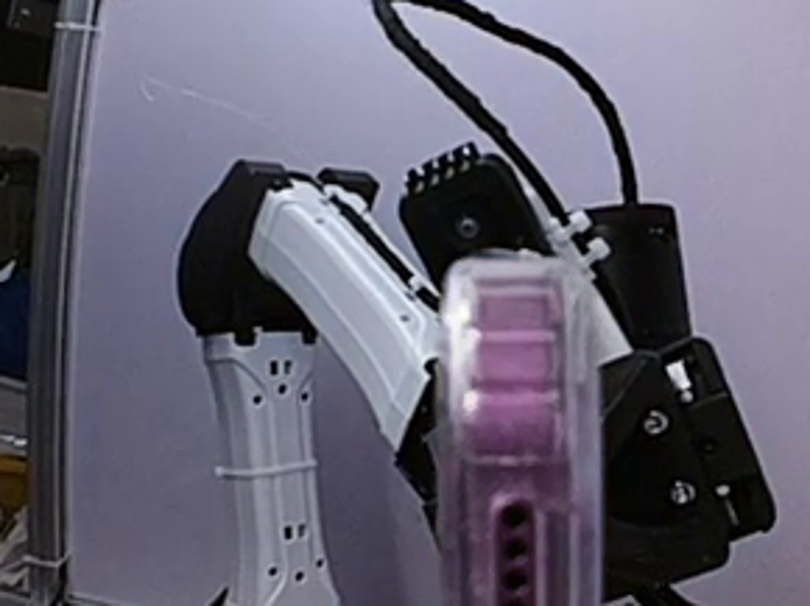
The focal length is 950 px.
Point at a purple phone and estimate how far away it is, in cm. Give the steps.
Position in the image: (520, 381)
Edges: (442, 548), (599, 548)
Span in pixels = 599 - 442 = 157 px
Physical span: about 1.1 cm
Depth = focal length * physical span / span in pixels = 950 * 1.1 / 157 = 6.7 cm
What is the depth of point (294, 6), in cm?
75.1
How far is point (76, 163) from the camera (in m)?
0.743
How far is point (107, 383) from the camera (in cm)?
74.8
